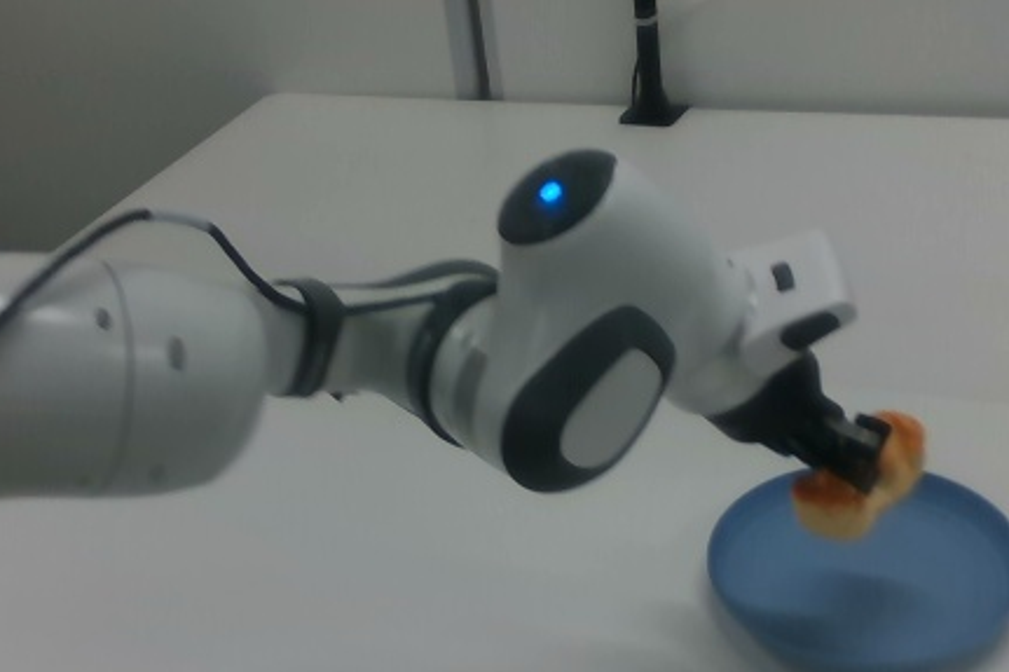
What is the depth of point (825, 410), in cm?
86.1
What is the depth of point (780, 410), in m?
0.842
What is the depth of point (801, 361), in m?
0.844
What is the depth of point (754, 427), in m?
0.849
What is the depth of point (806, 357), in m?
0.849
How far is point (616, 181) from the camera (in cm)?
72.1
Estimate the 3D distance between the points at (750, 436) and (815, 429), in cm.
4.1
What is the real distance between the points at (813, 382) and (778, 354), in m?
0.060
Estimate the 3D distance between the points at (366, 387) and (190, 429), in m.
0.217
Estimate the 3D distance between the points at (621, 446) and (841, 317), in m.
0.149
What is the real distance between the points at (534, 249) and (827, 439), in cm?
25.9
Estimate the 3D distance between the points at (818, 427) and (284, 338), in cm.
33.2
